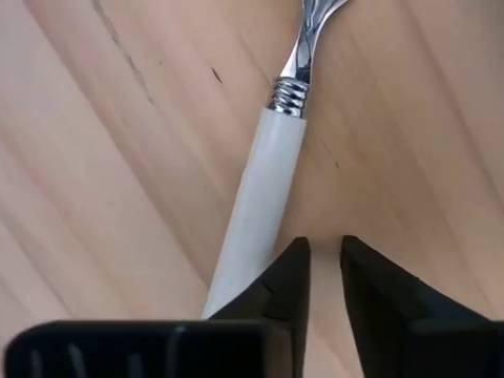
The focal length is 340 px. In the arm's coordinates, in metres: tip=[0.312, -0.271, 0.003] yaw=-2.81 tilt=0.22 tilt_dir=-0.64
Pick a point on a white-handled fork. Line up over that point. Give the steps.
White-handled fork: at (268, 180)
Going straight down, the gripper lands at: (329, 245)
Gap right in the image ≈ -0.018 m
Gap up in the image ≈ 0.023 m
Image right, in the arm's axes = (cos(yaw), sin(yaw)) = (cos(-2.81), sin(-2.81)) = (-0.946, -0.326)
Image up, in the arm's axes = (-sin(yaw), cos(yaw)) = (0.326, -0.946)
Move = gap right · image right + gap up · image up = -0.018 · (-0.946, -0.326) + 0.023 · (0.326, -0.946) = (0.025, -0.016) m
New position = tip + move = (0.312, -0.271) + (0.025, -0.016) = (0.337, -0.287) m
Distance to move = √(0.025² + (-0.016)²) = 0.030 m
Lined up already (within 0.02 m)? 0.030 ≥ 0.02, so no
